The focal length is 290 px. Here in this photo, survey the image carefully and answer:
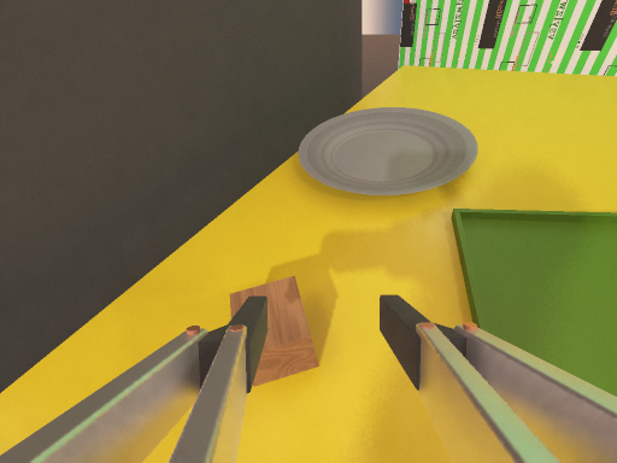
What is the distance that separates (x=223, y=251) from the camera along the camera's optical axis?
30.5cm

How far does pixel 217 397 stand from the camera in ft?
0.217

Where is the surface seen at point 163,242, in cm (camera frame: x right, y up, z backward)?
(-21.2, -1.7, -42.8)

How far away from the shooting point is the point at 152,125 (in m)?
0.362

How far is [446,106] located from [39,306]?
2.015 ft

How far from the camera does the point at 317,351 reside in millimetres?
217

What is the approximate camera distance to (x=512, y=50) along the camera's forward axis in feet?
1.724

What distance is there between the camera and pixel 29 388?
0.226m

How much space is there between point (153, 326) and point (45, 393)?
0.274 feet

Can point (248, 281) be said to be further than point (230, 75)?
No

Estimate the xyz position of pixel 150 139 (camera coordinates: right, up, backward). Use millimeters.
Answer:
(-197, 115, -364)

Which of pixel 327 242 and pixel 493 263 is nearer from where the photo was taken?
pixel 493 263

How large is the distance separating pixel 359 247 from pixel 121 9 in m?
0.342

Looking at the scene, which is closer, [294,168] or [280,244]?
[280,244]

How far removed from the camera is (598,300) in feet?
0.701

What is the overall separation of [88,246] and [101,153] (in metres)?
0.110

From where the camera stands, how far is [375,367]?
0.670 feet
